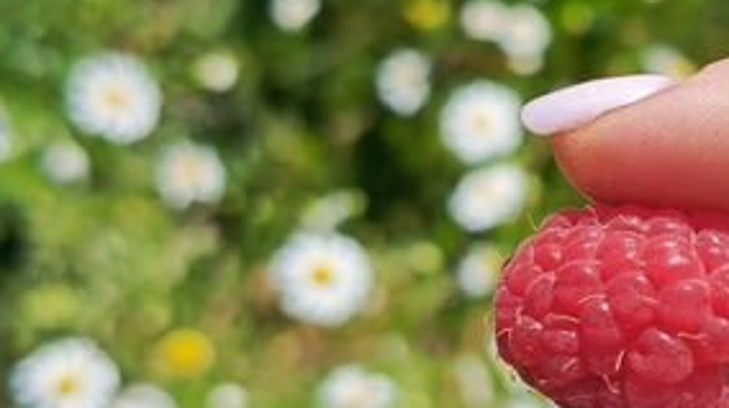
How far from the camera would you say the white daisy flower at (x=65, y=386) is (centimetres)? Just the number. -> 69.0
